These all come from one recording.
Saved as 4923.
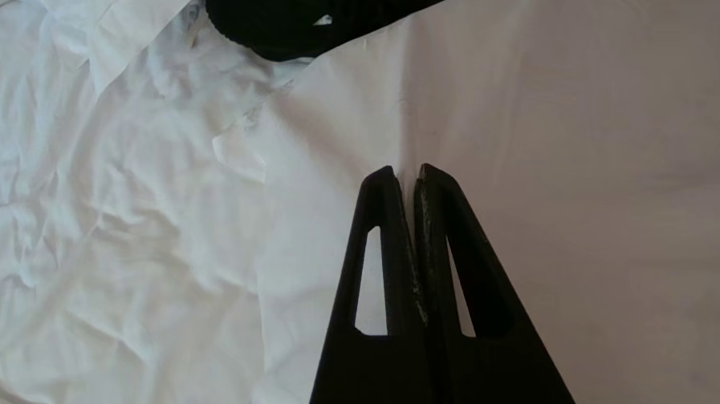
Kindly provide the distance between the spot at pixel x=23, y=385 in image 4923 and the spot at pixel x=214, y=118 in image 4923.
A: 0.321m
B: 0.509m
A: 0.321m
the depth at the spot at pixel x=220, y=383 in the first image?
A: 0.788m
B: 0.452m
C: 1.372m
B: 0.452m
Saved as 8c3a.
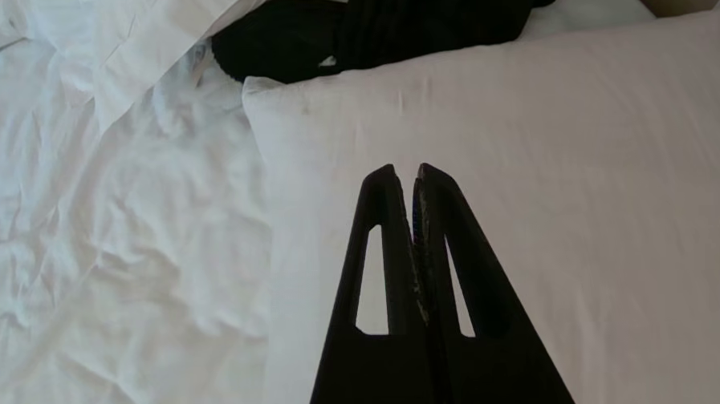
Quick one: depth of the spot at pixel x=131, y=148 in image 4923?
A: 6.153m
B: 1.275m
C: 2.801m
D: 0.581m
D: 0.581m
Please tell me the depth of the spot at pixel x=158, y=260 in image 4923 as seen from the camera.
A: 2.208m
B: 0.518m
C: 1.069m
B: 0.518m
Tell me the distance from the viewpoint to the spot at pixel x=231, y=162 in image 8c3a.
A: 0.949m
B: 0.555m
B: 0.555m
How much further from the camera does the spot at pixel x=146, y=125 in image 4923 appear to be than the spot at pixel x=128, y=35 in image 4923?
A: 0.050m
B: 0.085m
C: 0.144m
B: 0.085m
